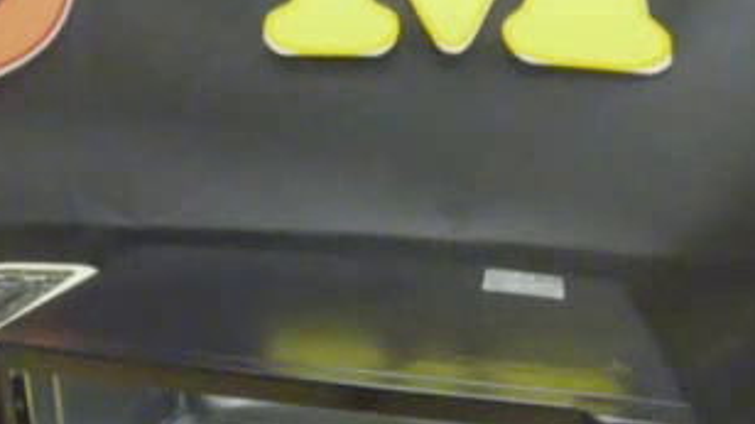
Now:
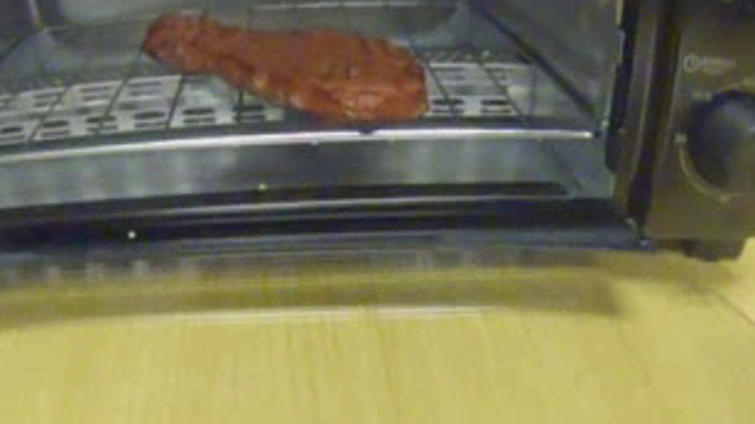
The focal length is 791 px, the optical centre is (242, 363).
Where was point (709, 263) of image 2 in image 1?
out of view
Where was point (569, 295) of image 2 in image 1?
out of view
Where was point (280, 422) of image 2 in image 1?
out of view
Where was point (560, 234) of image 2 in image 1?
out of view
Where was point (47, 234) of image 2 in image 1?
out of view
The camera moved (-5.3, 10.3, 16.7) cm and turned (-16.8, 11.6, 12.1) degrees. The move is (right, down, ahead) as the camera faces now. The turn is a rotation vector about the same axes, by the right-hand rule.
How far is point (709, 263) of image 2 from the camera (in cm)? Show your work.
Same point in image 1: out of view, so can't triangulate
Depth by eye ≈ 25.9 cm
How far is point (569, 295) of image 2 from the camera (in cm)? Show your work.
Same point in image 1: out of view, so can't triangulate
Depth by eye ≈ 24.9 cm
